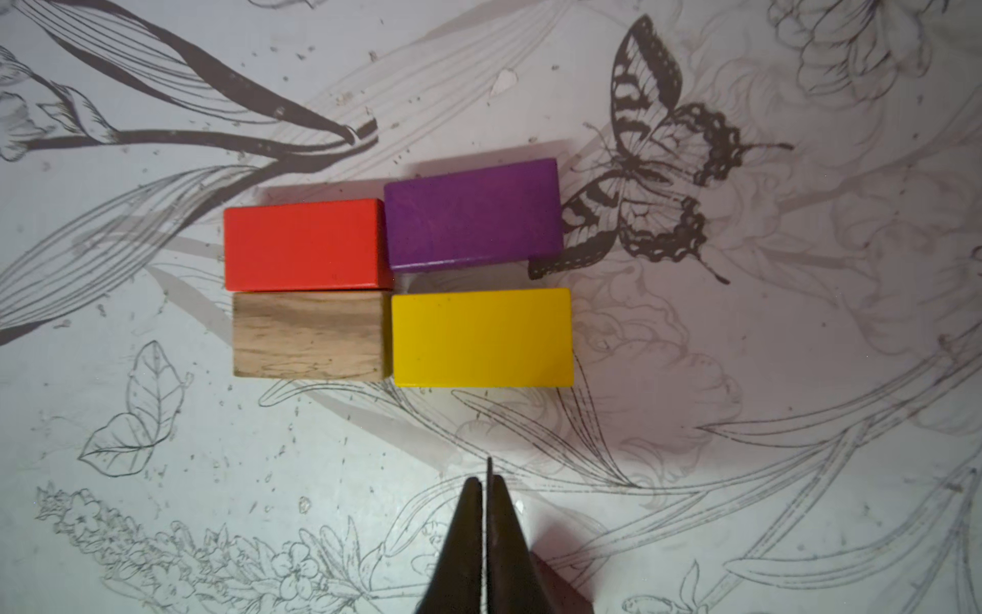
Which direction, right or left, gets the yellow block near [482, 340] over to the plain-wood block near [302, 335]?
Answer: Left
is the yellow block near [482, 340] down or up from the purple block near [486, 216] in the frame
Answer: Down
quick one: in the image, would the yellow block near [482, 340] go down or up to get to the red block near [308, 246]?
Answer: Up
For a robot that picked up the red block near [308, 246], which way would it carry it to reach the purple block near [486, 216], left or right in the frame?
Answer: Right
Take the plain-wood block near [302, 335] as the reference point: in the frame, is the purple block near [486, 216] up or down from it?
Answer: Up
